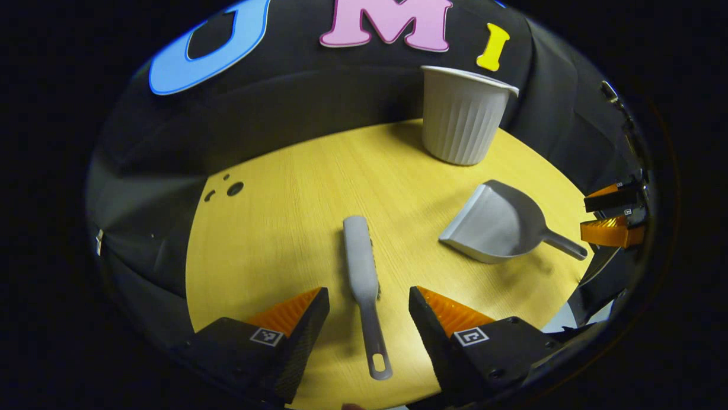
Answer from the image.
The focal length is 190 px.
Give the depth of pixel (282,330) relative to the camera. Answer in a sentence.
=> I'd say 7.2 centimetres.
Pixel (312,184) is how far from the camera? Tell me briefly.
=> Close to 35.0 centimetres.
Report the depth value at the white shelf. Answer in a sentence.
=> I don't see a white shelf.
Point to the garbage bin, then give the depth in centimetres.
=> (460,116), 27.0 centimetres
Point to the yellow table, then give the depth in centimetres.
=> (274,238), 26.9 centimetres
